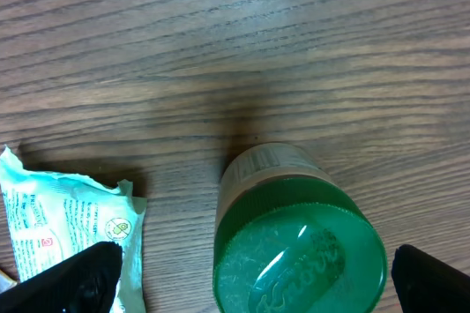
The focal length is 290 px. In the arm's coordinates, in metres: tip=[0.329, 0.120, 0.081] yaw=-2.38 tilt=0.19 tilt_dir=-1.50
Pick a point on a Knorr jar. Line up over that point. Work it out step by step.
Knorr jar: at (300, 261)
Going straight down, the gripper lands at: (254, 246)
Gap right in the picture: about 0.017 m
Gap up in the picture: about -0.008 m
Picture right, in the arm's axes = (cos(yaw), sin(yaw)) = (cos(-2.38), sin(-2.38)) = (-0.724, -0.690)
Picture up, in the arm's axes = (-sin(yaw), cos(yaw)) = (0.690, -0.724)
Move = gap right * picture right + gap up * picture up = 0.017 * (-0.724, -0.690) + (-0.008) * (0.690, -0.724) = (-0.018, -0.006) m
Goal = tip + move = (0.329, 0.120) + (-0.018, -0.006) = (0.311, 0.114) m
Distance to move = sqrt((-0.018)^2 + (-0.006)^2) = 0.019 m
Lined up before the move (within 0.02 m)? 0.019 < 0.02, so yes
